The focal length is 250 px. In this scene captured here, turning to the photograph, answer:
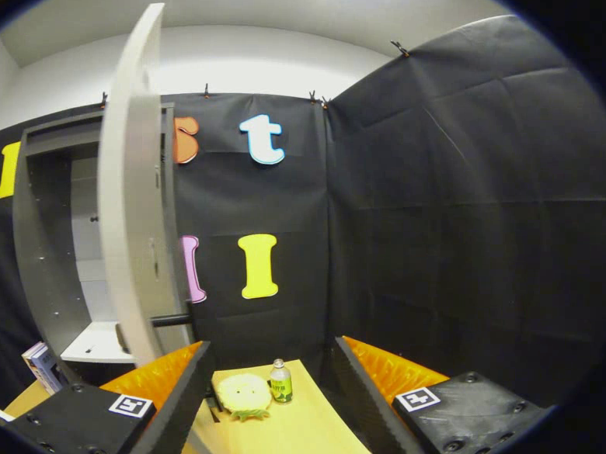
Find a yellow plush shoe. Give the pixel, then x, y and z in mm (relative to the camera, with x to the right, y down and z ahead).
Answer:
(244, 395), at (-149, 546, 555)

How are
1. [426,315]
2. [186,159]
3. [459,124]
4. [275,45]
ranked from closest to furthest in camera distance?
[459,124] < [426,315] < [186,159] < [275,45]

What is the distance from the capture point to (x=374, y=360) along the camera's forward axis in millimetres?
111

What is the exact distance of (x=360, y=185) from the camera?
0.960 metres

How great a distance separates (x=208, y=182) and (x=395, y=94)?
0.783m

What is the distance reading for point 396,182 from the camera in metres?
0.788

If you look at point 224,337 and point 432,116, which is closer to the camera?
point 432,116

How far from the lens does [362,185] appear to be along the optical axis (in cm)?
95.0

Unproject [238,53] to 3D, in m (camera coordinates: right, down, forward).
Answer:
(-0.297, -1.048, 0.994)

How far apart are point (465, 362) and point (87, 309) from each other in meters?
1.167

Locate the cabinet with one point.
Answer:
[53,241]

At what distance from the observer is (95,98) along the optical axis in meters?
0.683

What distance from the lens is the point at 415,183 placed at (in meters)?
0.714

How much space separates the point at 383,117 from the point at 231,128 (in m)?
0.605

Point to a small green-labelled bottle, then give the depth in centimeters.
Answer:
(280, 381), 58.4 centimeters

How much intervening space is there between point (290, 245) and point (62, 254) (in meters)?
0.856

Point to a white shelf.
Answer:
(99, 344)

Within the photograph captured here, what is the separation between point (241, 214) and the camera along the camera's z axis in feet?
3.233

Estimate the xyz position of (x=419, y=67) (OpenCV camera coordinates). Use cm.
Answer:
(37.9, -56.3, 57.5)

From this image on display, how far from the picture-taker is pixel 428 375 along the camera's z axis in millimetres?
86

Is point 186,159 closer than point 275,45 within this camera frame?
Yes
